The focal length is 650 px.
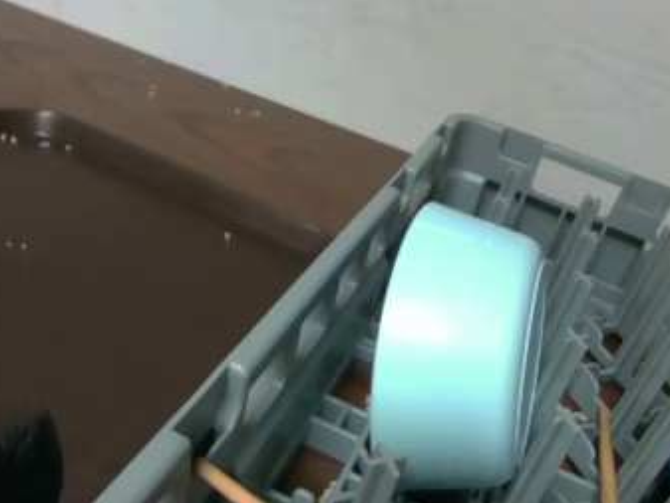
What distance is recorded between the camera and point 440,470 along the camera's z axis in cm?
23.0

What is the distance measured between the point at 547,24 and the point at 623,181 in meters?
0.179

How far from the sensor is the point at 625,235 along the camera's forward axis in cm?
45.1

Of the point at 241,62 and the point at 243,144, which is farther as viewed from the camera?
the point at 241,62

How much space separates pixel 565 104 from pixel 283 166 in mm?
257

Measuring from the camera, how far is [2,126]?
19.06 inches

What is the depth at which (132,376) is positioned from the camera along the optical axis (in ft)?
1.056

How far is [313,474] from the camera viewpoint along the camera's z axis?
11.57 inches

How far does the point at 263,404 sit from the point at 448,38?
1.443ft

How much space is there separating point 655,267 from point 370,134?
1.007ft

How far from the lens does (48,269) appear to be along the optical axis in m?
0.372

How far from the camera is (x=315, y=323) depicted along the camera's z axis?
266 millimetres

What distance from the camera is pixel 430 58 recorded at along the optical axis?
58.6 cm

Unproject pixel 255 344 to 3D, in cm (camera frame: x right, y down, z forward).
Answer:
(-2.5, 3.0, 21.6)

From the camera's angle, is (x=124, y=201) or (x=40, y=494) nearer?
(x=40, y=494)

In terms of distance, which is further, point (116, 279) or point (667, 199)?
point (667, 199)

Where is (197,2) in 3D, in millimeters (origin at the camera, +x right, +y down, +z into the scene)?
(-136, -249, 648)

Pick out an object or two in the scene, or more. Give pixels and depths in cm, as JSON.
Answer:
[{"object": "white bowl", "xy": [458, 346], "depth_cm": 21.6}]
